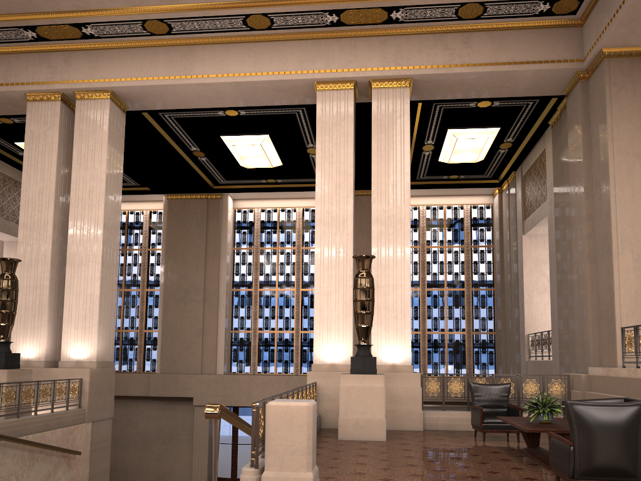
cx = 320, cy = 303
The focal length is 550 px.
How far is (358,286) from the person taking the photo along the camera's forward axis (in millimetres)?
8499

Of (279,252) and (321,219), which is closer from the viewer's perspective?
(321,219)

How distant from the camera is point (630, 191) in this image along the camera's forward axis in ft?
29.2

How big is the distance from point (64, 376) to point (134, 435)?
7797mm

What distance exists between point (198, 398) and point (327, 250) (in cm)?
832

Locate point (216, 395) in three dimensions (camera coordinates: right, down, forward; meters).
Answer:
(-3.10, 2.73, 16.41)

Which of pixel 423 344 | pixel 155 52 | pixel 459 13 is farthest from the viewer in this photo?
pixel 423 344

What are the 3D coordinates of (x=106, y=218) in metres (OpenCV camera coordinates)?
(-4.13, -1.64, 10.63)

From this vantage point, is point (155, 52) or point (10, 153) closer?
point (155, 52)

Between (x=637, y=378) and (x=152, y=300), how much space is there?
47.1ft

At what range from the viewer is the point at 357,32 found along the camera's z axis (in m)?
10.2

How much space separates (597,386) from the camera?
28.8 ft

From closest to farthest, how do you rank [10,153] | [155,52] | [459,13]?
[459,13] → [155,52] → [10,153]

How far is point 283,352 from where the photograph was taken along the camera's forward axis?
17333mm

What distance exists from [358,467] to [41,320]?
736cm

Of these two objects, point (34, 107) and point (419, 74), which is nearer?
point (419, 74)

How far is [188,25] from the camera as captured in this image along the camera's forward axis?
33.2 ft

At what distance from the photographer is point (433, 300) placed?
55.9 feet

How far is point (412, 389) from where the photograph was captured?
30.6 feet

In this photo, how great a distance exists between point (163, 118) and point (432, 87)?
19.6 ft

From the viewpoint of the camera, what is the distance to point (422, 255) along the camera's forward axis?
17.2 meters

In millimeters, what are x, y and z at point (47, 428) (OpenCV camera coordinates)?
(-4316, 1976, 8731)

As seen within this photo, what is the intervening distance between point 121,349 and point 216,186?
241 inches
